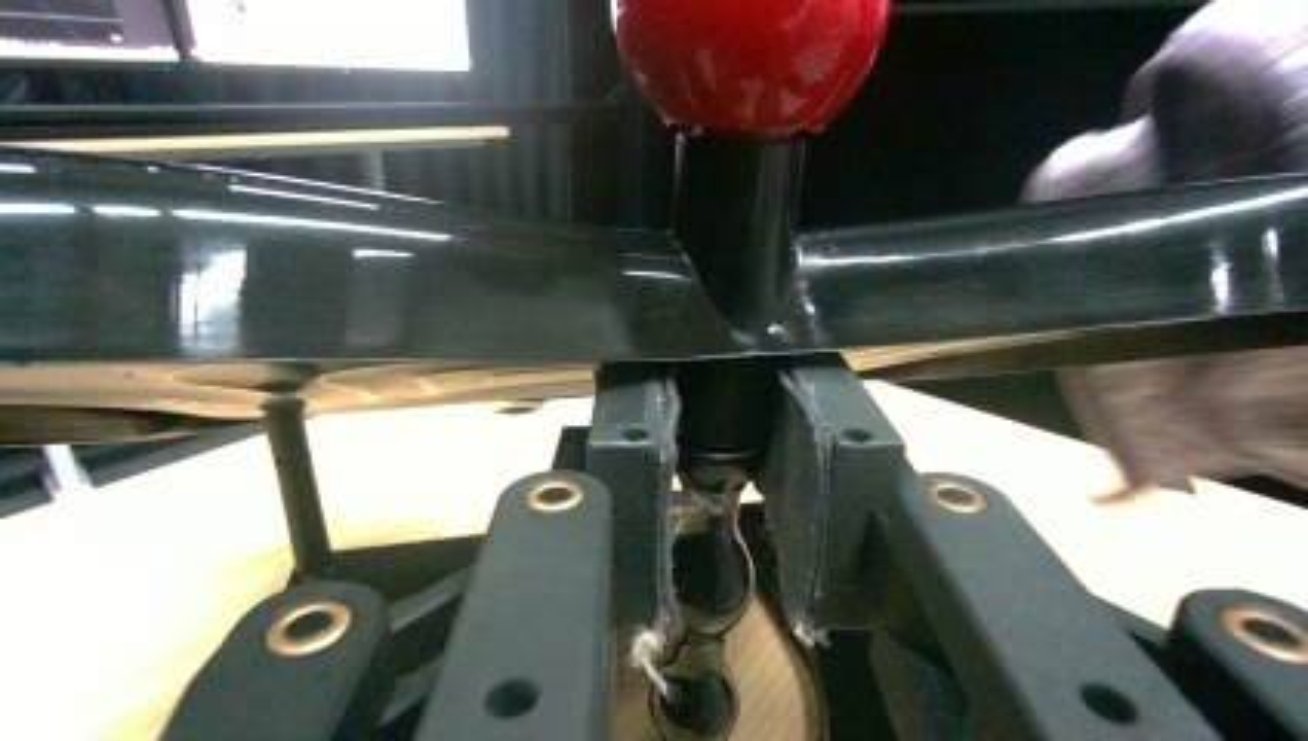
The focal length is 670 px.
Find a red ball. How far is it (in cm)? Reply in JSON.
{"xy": [751, 69], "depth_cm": 7.9}
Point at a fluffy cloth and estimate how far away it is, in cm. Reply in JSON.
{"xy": [1195, 100], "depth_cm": 15.6}
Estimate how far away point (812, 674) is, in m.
0.291
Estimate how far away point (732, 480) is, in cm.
10.1
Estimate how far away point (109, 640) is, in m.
0.300
